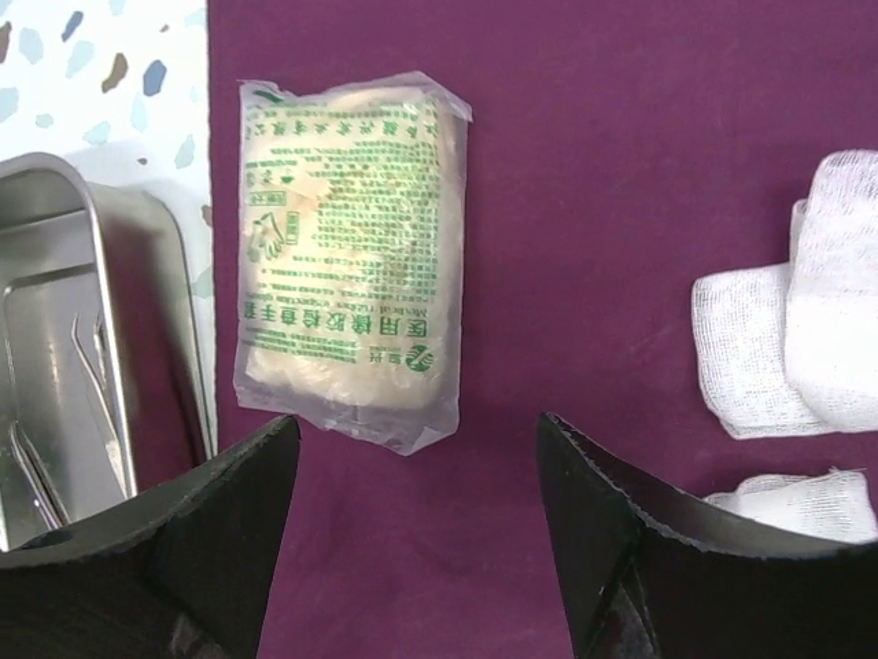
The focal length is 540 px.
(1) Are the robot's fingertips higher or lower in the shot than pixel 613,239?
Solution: In the shot, the robot's fingertips appear lower than pixel 613,239.
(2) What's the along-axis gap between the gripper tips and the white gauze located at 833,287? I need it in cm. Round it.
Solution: 2 centimetres along the approach axis.
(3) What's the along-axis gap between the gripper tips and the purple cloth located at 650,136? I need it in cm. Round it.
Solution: 7 centimetres along the approach axis.
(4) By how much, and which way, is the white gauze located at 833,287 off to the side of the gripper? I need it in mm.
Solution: My estimate is 112 millimetres to the right.
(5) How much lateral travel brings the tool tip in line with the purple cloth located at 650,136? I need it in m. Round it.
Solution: For the purple cloth located at 650,136: 0.07 metres to the right.
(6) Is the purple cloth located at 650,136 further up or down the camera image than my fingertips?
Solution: In the camera image, the purple cloth located at 650,136 appears further up.
